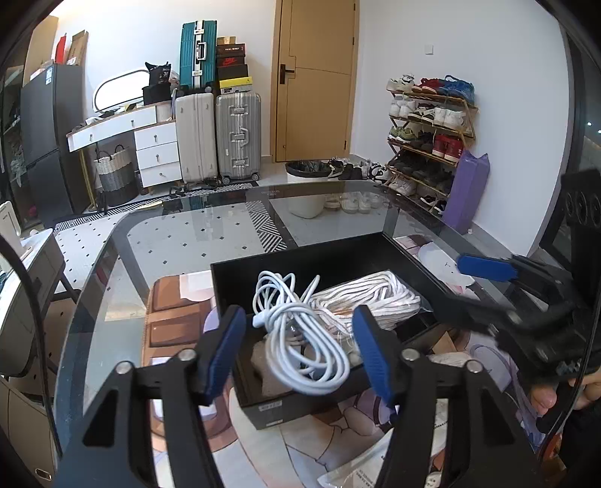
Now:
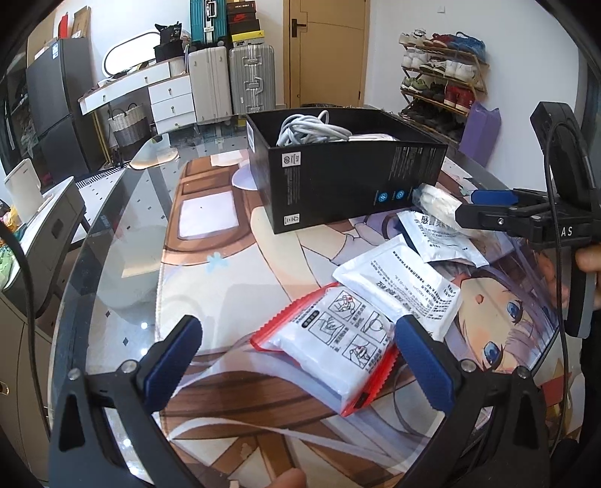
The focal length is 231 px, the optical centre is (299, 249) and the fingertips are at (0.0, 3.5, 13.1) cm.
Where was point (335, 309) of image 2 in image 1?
out of view
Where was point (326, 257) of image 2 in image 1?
[312, 457]
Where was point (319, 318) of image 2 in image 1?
out of view
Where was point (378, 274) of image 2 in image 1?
[362, 482]
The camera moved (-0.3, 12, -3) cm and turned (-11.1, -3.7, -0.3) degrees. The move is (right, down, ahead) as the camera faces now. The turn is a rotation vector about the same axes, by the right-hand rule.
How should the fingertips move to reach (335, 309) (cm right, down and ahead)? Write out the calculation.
Same point in image 1: out of view, so can't triangulate
Depth by eye ≈ 11.5 cm
Right of the camera = (x - centre x) * depth / focal length = (335 - 299) * 11.5 / 231 = 1.8 cm
Down from the camera = (y - centre y) * depth / focal length = (309 - 249) * 11.5 / 231 = 3.0 cm
From the fingertips = (right, down, depth) - fingertips = (1.8, 3.0, 11.5) - (0.0, 3.5, 13.1) = (1.8, -0.5, -1.6) cm
Between the fingers? yes
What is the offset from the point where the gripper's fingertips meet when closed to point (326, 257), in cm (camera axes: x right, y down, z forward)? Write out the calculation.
Same point in image 1: (312, 457)
Lens distortion: too large to triangulate
Depth by eye ≈ 17.2 cm
Right of the camera = (x - centre x) * depth / focal length = (326 - 299) * 17.2 / 231 = 2.0 cm
Down from the camera = (y - centre y) * depth / focal length = (257 - 249) * 17.2 / 231 = 0.6 cm
From the fingertips = (right, down, depth) - fingertips = (2.0, 0.6, 17.2) - (0.0, 3.5, 13.1) = (2.0, -2.9, 4.1) cm
Between the fingers? no
